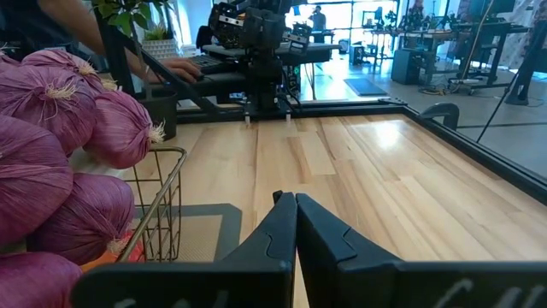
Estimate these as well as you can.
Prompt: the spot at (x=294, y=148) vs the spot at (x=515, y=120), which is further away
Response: the spot at (x=515, y=120)

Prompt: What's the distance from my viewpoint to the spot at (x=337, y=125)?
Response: 68.2 centimeters

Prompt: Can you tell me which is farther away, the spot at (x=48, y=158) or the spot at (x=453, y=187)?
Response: the spot at (x=453, y=187)

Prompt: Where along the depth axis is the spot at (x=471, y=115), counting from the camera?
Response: 329.0 centimeters

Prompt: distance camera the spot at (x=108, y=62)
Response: 66.3 centimeters

